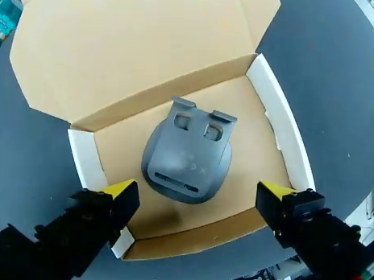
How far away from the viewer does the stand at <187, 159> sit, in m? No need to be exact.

0.15 meters.

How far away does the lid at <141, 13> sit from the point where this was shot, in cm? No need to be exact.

10 centimeters.

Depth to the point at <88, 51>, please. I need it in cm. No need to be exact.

10 centimeters.

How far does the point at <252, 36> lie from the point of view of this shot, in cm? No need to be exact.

12 centimeters.

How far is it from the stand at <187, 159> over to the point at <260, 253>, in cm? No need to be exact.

15 centimeters.

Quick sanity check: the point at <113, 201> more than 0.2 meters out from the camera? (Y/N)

N.

